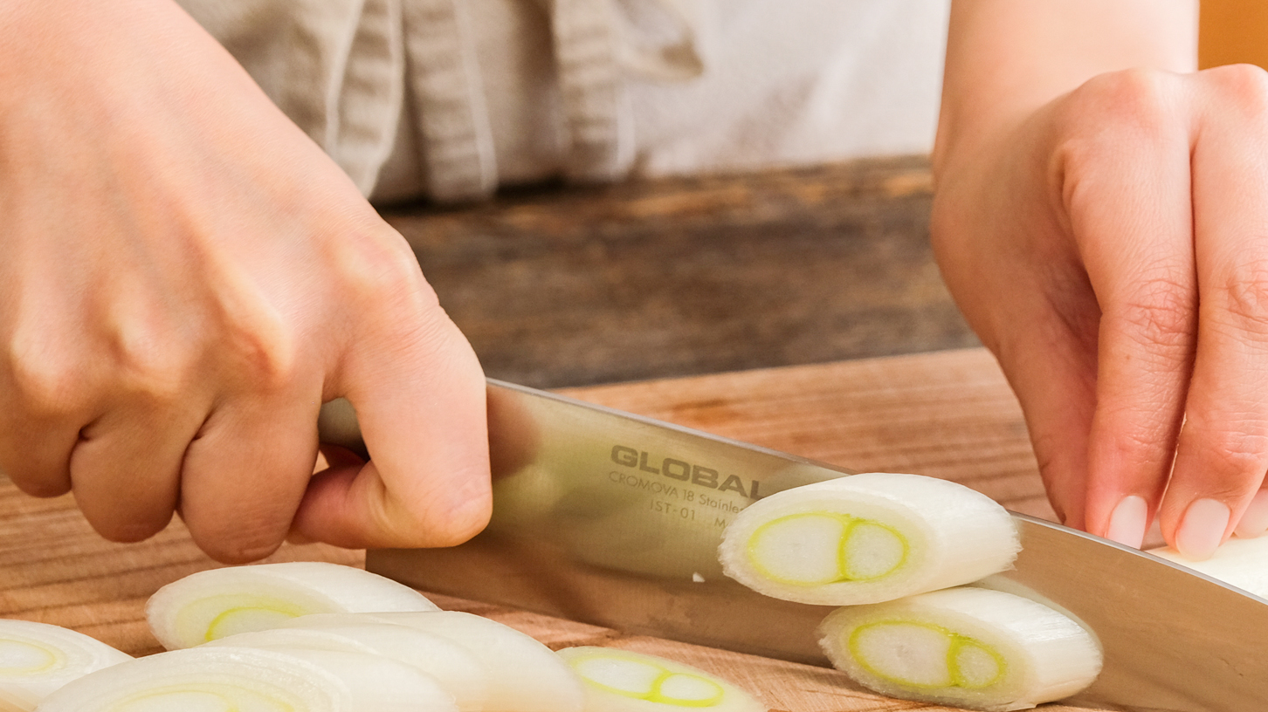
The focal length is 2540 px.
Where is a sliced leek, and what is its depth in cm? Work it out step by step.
Location: (269, 700)
Edge pixels: (52, 694), (456, 708)
Size in pixels = sqrt((456 - 52)^2 + (708 - 694)^2) = 404 px
Actual size: about 6.7 cm
Depth = focal length * actual size / size in pixels = 2540 * 6.7 / 404 = 42.1 cm
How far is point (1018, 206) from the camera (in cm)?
50.3
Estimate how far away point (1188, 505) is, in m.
0.456
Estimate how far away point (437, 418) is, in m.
0.450
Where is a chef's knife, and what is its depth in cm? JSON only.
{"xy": [668, 575], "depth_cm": 46.9}
